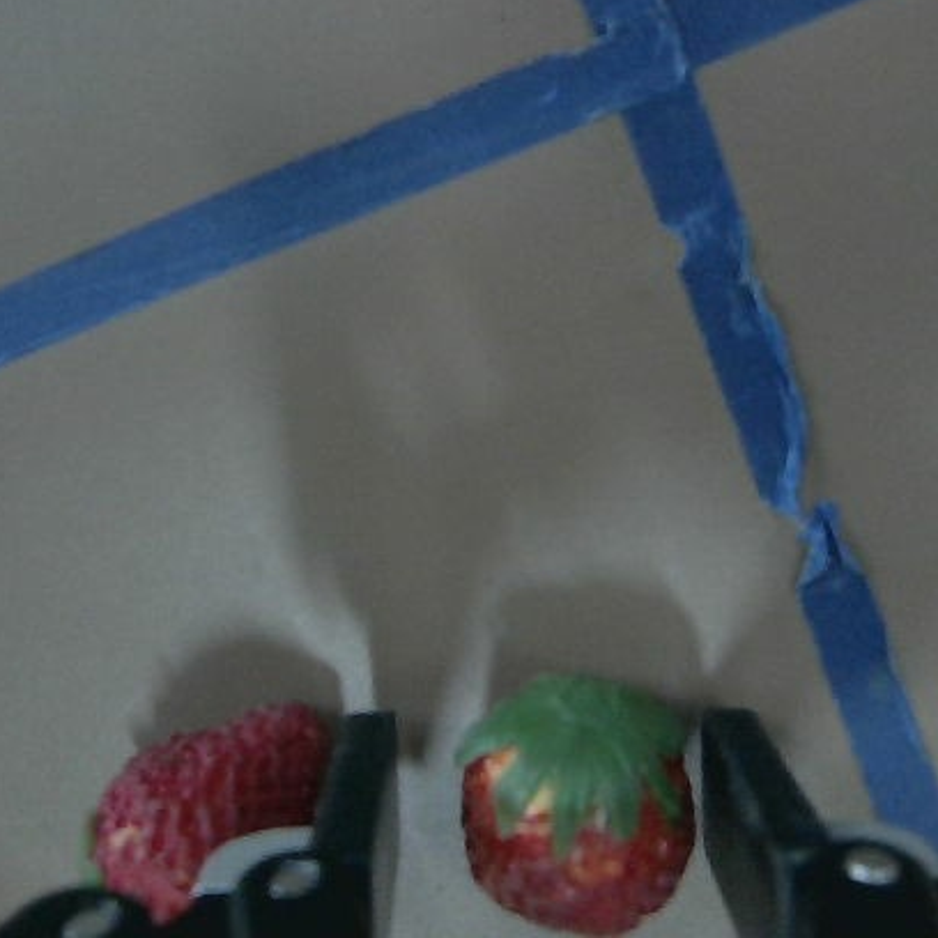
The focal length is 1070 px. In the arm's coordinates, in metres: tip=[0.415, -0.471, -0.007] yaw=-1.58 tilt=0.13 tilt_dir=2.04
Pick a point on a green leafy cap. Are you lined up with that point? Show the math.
Green leafy cap: at (594, 741)
Spot straight below the gripper: (548, 774)
Offset right in the image ≈ 0.007 m
Offset up in the image ≈ 0.016 m
Image right, in the arm's axes = (cos(yaw), sin(yaw)) = (cos(-1.58), sin(-1.58)) = (-0.009, -1.000)
Image up, in the arm's axes = (-sin(yaw), cos(yaw)) = (1.000, -0.009)
Move = offset right · image right + offset up · image up = 0.007 · (-0.009, -1.000) + 0.016 · (1.000, -0.009) = (0.016, -0.007) m
Target = tip + move = (0.415, -0.471) + (0.016, -0.007) = (0.431, -0.478) m
Length of the move = √(0.016² + (-0.007)²) = 0.017 m
Lined up (within 0.02 m)? 0.017 < 0.02, so yes
